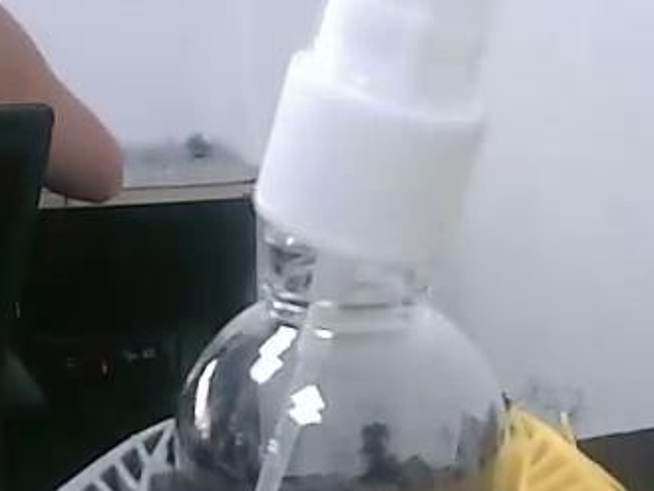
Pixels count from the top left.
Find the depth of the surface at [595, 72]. 42.5 inches
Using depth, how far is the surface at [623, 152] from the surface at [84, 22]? 43.9 inches
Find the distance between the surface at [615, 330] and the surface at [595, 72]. 12.1 inches
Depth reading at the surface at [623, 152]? 41.0 inches
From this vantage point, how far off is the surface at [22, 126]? 26.6 inches
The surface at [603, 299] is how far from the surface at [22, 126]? 28.2 inches
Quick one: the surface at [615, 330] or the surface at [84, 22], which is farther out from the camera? The surface at [84, 22]
